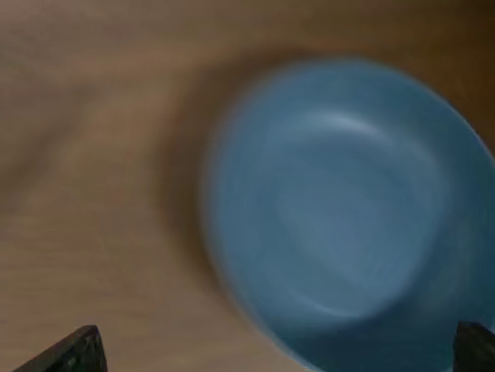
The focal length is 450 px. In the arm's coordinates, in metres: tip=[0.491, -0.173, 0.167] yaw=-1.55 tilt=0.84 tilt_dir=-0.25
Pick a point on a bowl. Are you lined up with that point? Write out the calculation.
Bowl: pixel (361, 216)
Where the gripper would land if it went straight down: (179, 358)
Gap right in the image: about 0.117 m
Gap up in the image: about 0.094 m
Image right, in the arm's axes = (cos(yaw), sin(yaw)) = (cos(-1.55), sin(-1.55)) = (0.021, -1.000)
Image up, in the arm's axes = (-sin(yaw), cos(yaw)) = (1.000, 0.021)
Move = gap right * image right + gap up * image up = 0.117 * (0.021, -1.000) + 0.094 * (1.000, 0.021) = (0.096, -0.115) m
Target = tip + move = (0.491, -0.173) + (0.096, -0.115) = (0.587, -0.288) m
Distance to move = sqrt(0.096^2 + (-0.115)^2) = 0.150 m
Lined up (within 0.02 m)? 0.150 >= 0.02, so no
